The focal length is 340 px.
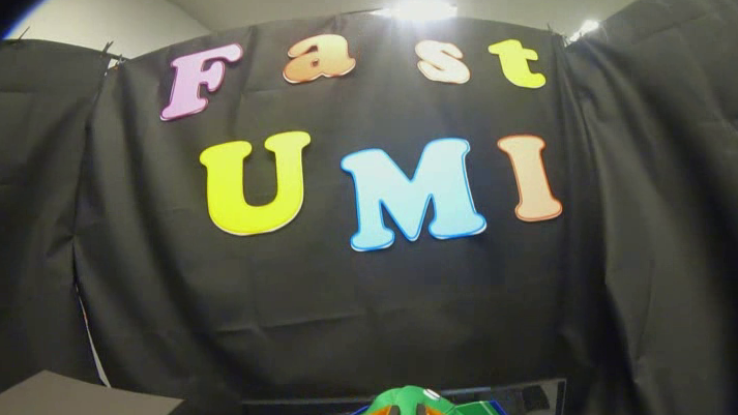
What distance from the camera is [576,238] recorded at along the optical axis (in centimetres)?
85.8

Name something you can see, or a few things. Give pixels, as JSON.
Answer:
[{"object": "dark glossy panel", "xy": [537, 402]}]

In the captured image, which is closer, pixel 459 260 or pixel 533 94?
pixel 459 260

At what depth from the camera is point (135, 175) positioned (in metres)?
0.841

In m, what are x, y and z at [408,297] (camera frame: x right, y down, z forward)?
(0.096, 0.256, 0.813)

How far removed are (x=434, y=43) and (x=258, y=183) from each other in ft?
2.521

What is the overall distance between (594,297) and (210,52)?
156.3 cm

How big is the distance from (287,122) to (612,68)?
104.4 centimetres

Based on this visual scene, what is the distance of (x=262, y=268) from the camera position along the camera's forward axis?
842mm

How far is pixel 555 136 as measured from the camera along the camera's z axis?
37.40 inches

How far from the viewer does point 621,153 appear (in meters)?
0.799

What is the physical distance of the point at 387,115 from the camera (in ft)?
3.114

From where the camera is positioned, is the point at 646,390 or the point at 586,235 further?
the point at 586,235

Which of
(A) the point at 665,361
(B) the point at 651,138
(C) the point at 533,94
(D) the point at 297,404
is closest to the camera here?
(D) the point at 297,404

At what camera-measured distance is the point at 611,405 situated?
0.635m

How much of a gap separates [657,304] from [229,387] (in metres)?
1.194

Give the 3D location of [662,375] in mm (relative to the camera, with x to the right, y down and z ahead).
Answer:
(723, 432, 492)

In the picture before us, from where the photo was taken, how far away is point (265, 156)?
3.044ft
